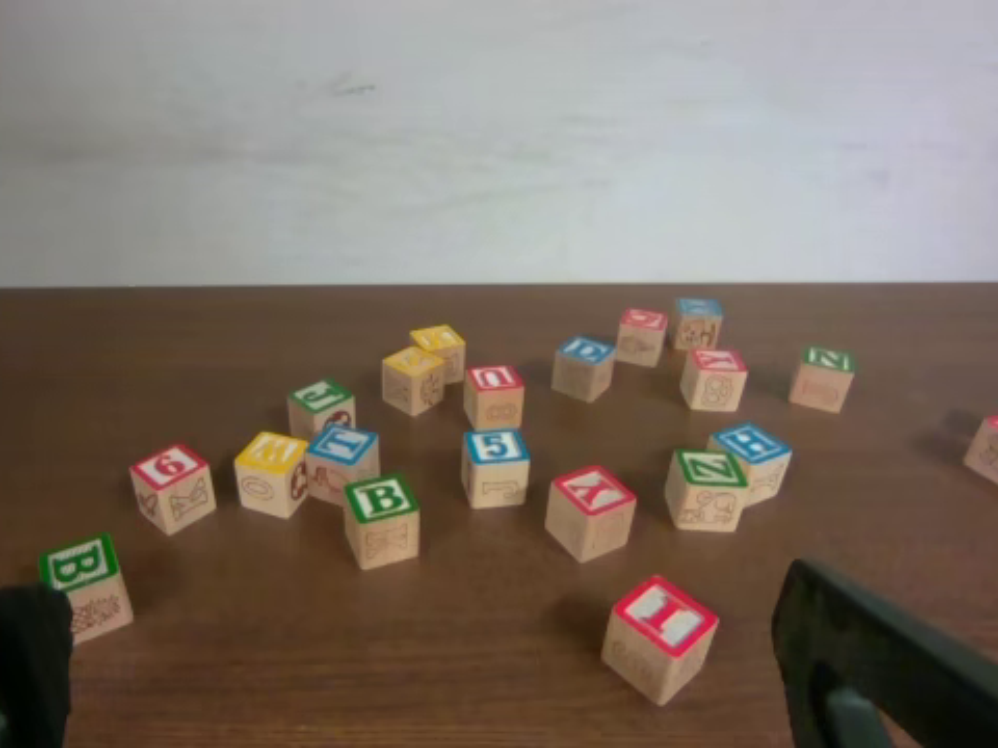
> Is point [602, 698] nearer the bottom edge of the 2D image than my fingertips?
yes
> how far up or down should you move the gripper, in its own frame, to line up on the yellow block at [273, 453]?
down by 122 mm
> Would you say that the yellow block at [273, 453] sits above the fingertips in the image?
yes
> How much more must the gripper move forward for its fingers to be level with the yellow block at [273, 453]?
roughly 231 mm
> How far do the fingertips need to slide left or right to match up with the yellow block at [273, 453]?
left by 67 mm
